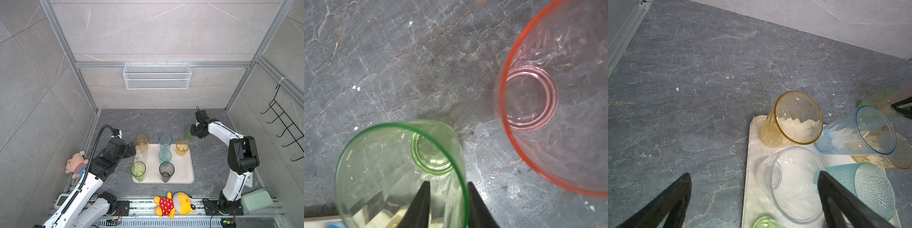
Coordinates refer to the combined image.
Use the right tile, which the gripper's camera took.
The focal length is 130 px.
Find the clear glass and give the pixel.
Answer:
[790,183]

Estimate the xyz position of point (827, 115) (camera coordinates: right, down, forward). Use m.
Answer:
(0.206, 0.004, 0.398)

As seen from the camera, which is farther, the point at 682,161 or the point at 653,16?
the point at 653,16

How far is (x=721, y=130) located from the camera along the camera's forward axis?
1.002 feet

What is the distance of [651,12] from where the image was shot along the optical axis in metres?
0.370

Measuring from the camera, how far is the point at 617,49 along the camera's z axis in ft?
1.023

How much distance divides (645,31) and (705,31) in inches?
6.36

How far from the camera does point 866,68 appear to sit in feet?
1.739

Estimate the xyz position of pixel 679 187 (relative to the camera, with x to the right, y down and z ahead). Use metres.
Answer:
(-0.051, 0.043, 0.081)

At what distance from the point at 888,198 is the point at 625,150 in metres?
0.482

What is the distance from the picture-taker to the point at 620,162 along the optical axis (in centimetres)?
23.9

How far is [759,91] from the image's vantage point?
0.368m

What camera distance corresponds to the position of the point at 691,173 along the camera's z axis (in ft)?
0.862

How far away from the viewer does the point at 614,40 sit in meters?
0.357

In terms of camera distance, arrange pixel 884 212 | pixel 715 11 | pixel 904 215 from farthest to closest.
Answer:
pixel 715 11 > pixel 904 215 > pixel 884 212

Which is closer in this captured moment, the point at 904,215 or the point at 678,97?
the point at 678,97

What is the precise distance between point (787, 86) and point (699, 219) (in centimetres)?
36.7

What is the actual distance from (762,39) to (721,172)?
0.409 m
